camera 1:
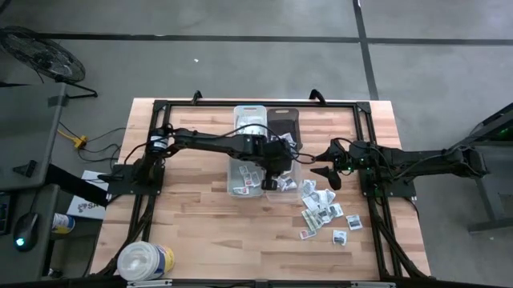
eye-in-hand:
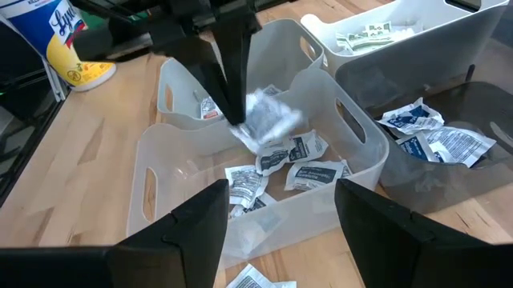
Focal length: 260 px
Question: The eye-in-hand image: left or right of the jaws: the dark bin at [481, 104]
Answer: right

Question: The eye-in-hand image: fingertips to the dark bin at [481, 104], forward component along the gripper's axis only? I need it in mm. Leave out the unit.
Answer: 169

